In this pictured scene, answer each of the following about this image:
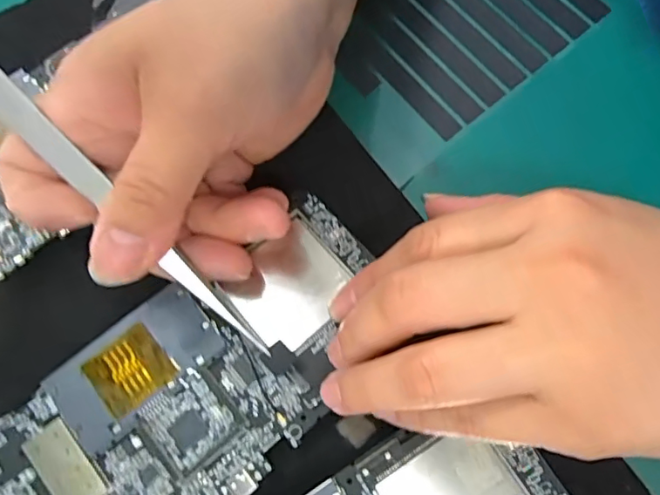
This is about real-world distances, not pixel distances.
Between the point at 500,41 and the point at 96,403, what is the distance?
21.8 cm

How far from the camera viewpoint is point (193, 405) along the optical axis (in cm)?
19.0

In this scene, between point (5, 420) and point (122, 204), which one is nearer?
point (122, 204)

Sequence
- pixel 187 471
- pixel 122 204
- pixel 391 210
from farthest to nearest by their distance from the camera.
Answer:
1. pixel 391 210
2. pixel 187 471
3. pixel 122 204

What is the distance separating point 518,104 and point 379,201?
7.5 centimetres

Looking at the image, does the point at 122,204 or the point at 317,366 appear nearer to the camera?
the point at 122,204

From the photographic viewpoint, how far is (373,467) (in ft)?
0.585

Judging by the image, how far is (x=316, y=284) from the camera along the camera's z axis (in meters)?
0.205

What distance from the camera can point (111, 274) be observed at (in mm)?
165

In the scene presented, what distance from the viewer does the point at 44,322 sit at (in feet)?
0.685

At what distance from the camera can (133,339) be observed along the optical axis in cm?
19.5

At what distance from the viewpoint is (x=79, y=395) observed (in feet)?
0.622

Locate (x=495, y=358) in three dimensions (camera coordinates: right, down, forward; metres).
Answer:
(0.044, 0.029, 0.139)

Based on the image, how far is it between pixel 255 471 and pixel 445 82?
17.4cm

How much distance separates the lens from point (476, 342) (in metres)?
0.143

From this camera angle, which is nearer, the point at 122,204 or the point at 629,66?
the point at 122,204

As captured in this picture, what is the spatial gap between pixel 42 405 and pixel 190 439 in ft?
0.176

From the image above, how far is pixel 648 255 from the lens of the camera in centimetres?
13.9

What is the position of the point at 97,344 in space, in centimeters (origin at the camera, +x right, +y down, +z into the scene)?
(-8.2, 3.4, 19.5)

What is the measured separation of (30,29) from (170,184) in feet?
0.496

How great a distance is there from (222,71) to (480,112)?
12.0 cm

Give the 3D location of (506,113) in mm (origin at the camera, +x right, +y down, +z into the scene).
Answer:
(75, -57, 226)

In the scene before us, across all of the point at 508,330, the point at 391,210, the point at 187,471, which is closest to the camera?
the point at 508,330
